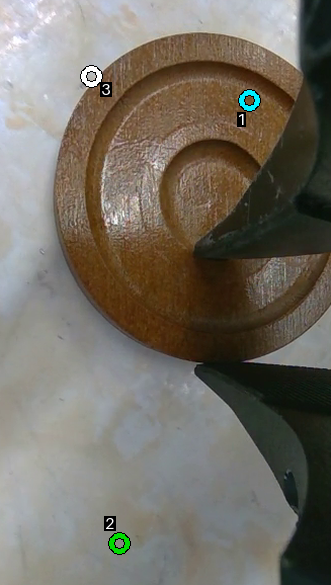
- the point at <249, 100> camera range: 15.3 cm
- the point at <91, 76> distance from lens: 14.7 cm
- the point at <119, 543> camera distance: 14.9 cm
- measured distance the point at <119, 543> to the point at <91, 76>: 16.0 cm
